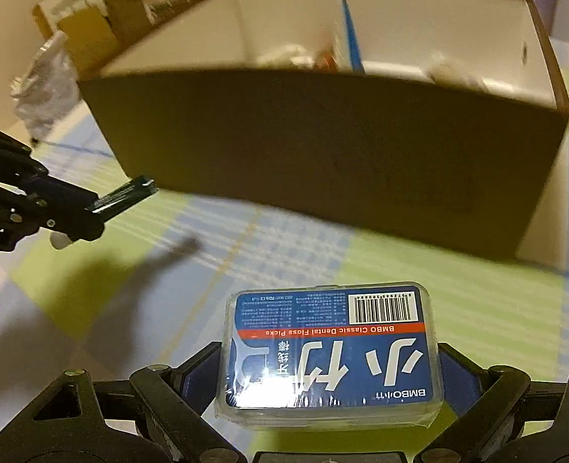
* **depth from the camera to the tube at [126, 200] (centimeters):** 22.9
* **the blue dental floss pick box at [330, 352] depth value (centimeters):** 11.9
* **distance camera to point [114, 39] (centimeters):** 102.1
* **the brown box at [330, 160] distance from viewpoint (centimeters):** 21.8
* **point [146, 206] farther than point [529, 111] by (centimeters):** 18.8
